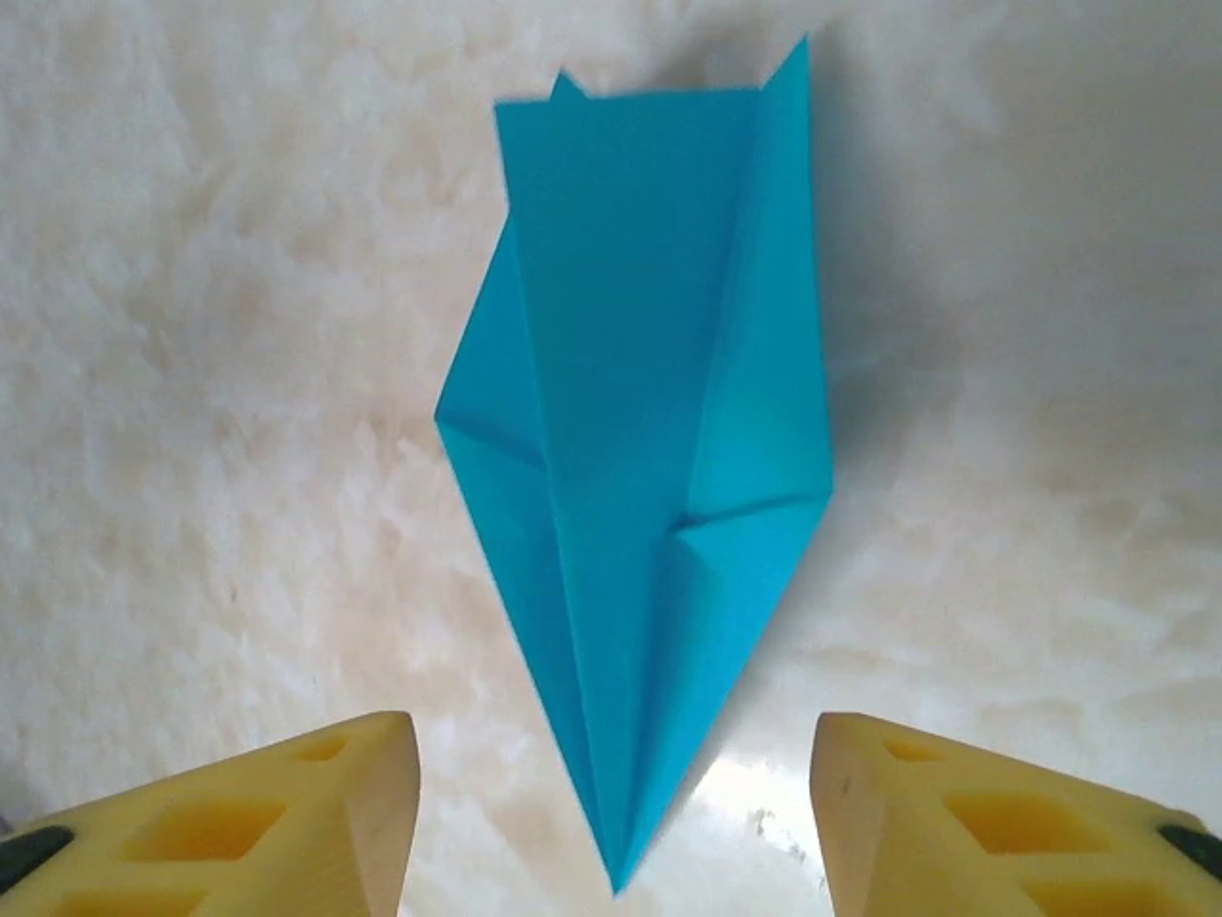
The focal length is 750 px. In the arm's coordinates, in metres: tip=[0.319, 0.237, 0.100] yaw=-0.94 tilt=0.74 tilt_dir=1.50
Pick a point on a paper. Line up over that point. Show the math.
Paper: at (634, 405)
Where the gripper would land: (844, 625)
Offset right in the picture ≈ -0.035 m
Offset up in the picture ≈ 0.049 m
Picture right, in the arm's axes = (cos(yaw), sin(yaw)) = (cos(-0.94), sin(-0.94)) = (0.590, -0.808)
Picture up, in the arm's axes = (-sin(yaw), cos(yaw)) = (0.808, 0.590)
Move = offset right × picture right + offset up × picture up = -0.035 × (0.590, -0.808) + 0.049 × (0.808, 0.590) = (0.019, 0.057) m
Target = tip + move = (0.319, 0.237) + (0.019, 0.057) = (0.338, 0.294) m
Distance to move = √(0.019² + 0.057²) = 0.060 m
Already lined up (within 0.02 m)? 0.060 ≥ 0.02, so no
